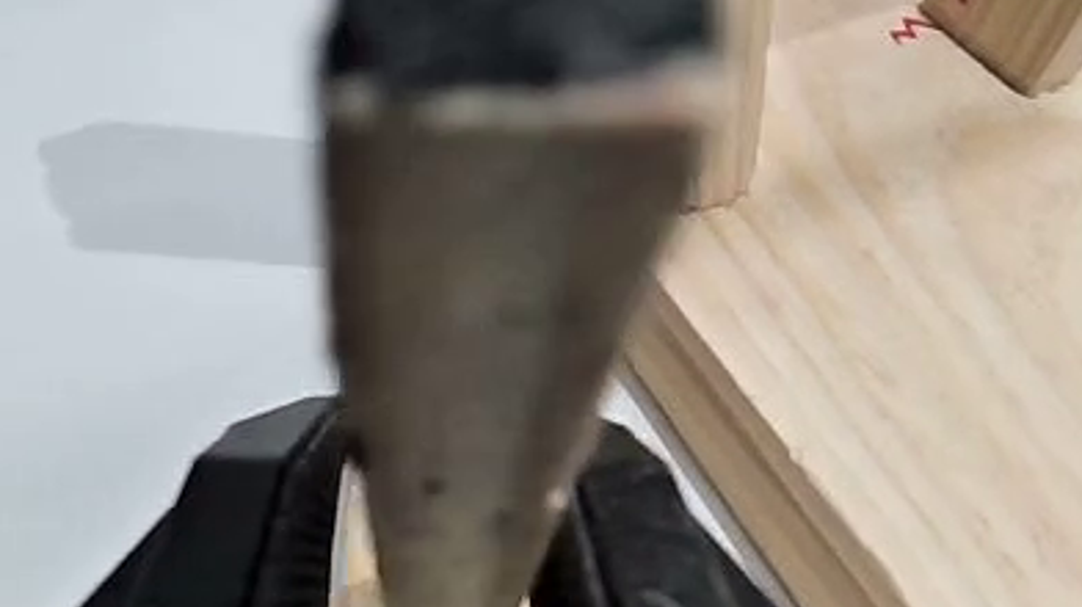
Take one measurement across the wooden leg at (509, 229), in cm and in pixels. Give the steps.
Actual size ≈ 1.5 cm
Opposite edges: (327, 229), (672, 229)
Apparent size = 672 - 327 = 345 px
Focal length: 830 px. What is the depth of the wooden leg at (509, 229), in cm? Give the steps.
Depth = focal length · actual size / apparent size = 830 · 1.5 / 345 = 3.6 cm
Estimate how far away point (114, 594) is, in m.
0.065
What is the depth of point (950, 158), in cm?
18.2
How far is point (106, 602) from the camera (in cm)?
6.4
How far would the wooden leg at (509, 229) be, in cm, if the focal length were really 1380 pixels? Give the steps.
Depth = focal length · actual size / apparent size = 1380 · 1.5 / 345 = 6.0 cm
